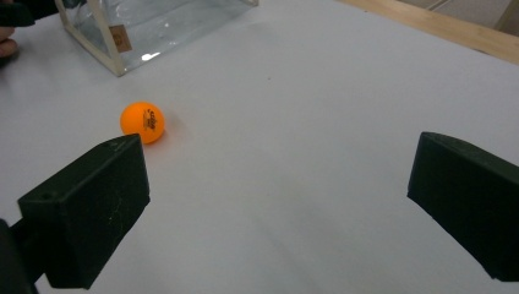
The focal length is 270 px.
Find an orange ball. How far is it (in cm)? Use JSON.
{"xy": [143, 121], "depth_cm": 24.0}
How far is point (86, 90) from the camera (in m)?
0.33
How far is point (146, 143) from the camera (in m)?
0.26
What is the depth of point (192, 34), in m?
0.40
